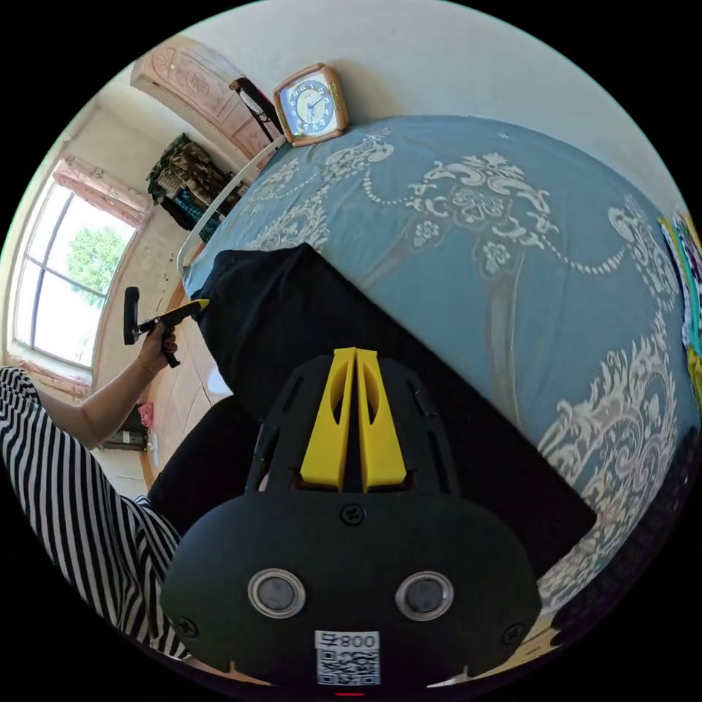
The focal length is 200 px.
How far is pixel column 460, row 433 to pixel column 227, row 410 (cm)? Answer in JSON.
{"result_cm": 36.8}
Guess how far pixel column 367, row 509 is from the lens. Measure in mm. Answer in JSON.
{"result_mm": 46}
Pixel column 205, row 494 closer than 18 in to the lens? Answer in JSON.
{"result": true}
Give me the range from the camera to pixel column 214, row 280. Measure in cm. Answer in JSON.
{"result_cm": 44.9}
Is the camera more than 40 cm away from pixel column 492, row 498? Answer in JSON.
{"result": false}
